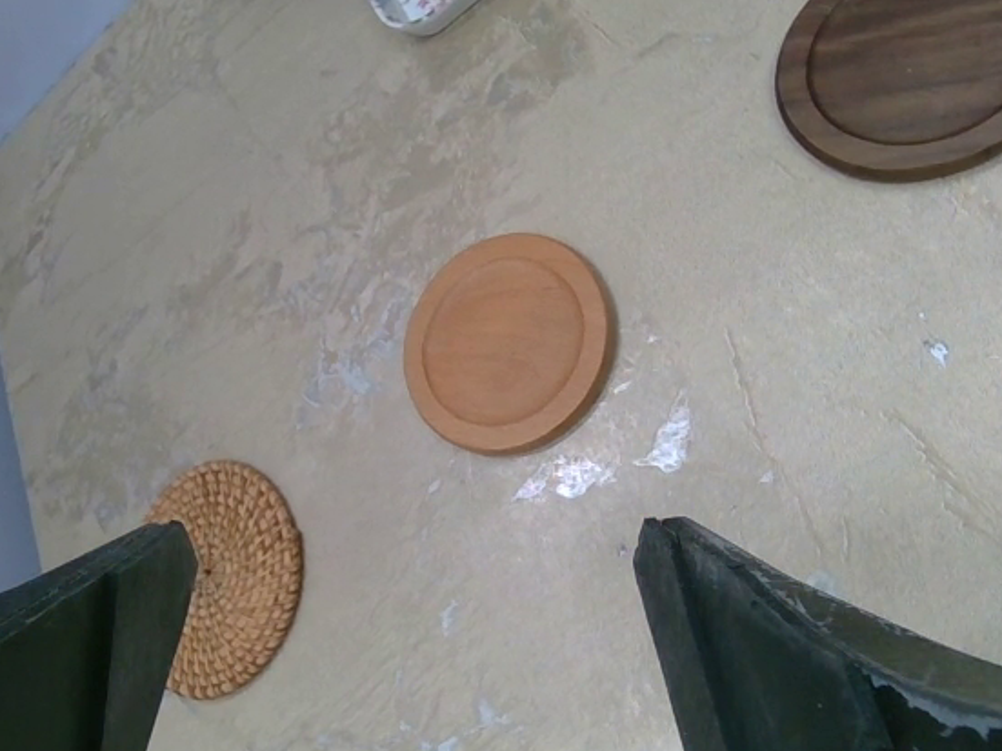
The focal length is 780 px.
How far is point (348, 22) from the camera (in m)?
0.405
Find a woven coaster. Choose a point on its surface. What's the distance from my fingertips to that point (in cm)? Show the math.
Where the fingertips would meet: at (418, 536), depth ~ 14.8 cm
Woven coaster: at (224, 500), depth ~ 36.6 cm
Ahead = object depth - fingertip depth = 36.6 - 14.8 = 21.8 cm
Right of the fingertips ~ -10.2 cm
Down from the fingertips ~ 2.0 cm
Straight-line distance = sqrt(ahead**2 + right**2 + down**2) = sqrt(21.8**2 + (-10.2)**2 + 2.0**2) = 24.2 cm
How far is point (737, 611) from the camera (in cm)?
10.4
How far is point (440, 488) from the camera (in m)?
0.317
